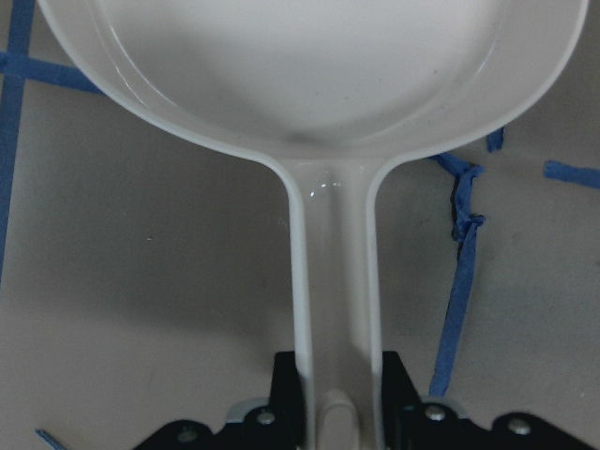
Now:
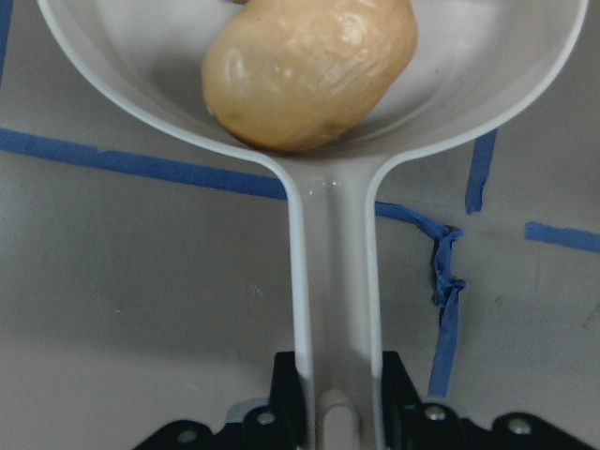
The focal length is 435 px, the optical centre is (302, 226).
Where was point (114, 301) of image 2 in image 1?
[146, 230]
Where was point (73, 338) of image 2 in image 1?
[107, 266]
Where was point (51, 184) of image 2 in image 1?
[83, 115]
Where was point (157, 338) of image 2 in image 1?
[187, 267]
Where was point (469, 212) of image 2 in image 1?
[490, 150]
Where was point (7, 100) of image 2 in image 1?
[40, 31]
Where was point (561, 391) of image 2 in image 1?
[572, 325]
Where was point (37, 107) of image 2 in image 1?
hidden
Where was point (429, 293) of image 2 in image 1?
[449, 228]
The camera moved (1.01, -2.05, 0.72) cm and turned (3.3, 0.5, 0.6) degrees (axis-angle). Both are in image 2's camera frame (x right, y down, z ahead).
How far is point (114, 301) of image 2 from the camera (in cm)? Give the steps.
Same point in image 1: (146, 230)
Lens distortion: small
Corrected for the turn = (146, 230) rotated by (-3.3, -0.5, -0.6) degrees = (142, 257)
Shift in y = 257 - 301 = -44 px
Pixels from centre = 257 - 226 = 31 px
Depth = (focal length * move down - pixels from centre * move ahead) / shift = (435 * (-2.05) - 31 * 0.72) / (-44) = (-891.75 - 22.32) / (-44) = -914.07 / (-44) = 20.8 cm
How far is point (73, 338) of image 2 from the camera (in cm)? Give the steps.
Same point in image 1: (107, 266)
Lens distortion: small
Corrected for the turn = (107, 266) rotated by (-3.3, -0.5, -0.6) degrees = (102, 294)
Shift in y = 294 - 338 = -44 px
Pixels from centre = 294 - 226 = 68 px
Depth = (focal length * move down - pixels from centre * move ahead) / shift = (435 * (-2.05) - 68 * 0.72) / (-44) = (-891.75 - 48.96) / (-44) = -940.71 / (-44) = 21.4 cm
